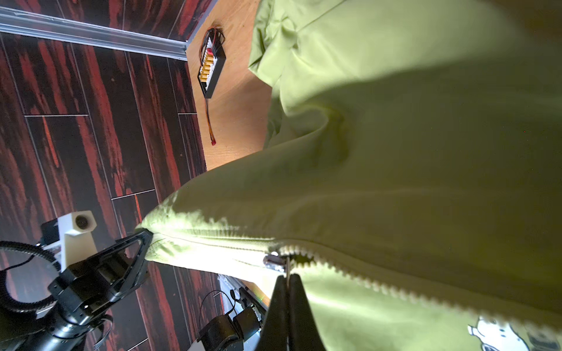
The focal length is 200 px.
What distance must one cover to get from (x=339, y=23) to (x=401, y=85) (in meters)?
0.060

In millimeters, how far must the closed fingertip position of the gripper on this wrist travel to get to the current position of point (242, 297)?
624

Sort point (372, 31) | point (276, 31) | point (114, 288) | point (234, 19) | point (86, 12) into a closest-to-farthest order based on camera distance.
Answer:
point (372, 31)
point (276, 31)
point (114, 288)
point (234, 19)
point (86, 12)

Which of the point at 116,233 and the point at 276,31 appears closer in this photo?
the point at 276,31

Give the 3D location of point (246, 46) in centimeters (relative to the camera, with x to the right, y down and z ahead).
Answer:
(-7.7, -23.1, 38.0)

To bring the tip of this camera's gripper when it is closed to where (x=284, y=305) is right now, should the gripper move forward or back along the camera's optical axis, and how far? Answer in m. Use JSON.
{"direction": "back", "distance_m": 0.019}

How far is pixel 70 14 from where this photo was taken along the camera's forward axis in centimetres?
46.7

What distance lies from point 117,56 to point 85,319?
0.651 metres

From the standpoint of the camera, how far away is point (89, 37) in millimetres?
527

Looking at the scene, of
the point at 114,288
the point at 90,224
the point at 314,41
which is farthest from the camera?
the point at 90,224

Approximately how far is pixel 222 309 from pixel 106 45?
954 millimetres

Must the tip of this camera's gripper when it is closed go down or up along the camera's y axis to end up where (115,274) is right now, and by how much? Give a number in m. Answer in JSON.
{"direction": "down", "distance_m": 0.080}

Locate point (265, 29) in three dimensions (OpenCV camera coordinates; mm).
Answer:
(-22, -145, 210)

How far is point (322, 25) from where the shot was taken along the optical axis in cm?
14.7

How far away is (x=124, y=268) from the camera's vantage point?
11.18 inches

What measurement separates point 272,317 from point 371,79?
14.7 cm

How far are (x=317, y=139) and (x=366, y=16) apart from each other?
0.083m

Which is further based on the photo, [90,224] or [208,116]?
[208,116]

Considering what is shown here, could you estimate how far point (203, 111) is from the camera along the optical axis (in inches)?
23.92

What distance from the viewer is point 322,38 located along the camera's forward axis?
5.90 inches

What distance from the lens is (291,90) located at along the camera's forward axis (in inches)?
7.38

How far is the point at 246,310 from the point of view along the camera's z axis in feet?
1.810

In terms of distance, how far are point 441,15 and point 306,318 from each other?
0.538 feet

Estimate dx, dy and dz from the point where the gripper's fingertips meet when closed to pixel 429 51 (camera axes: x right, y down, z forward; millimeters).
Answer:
(88, -121, 25)

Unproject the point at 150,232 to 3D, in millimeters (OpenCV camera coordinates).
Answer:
(-199, 81, 286)

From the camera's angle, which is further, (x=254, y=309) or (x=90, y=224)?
(x=254, y=309)

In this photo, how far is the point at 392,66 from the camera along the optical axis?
5.17 inches
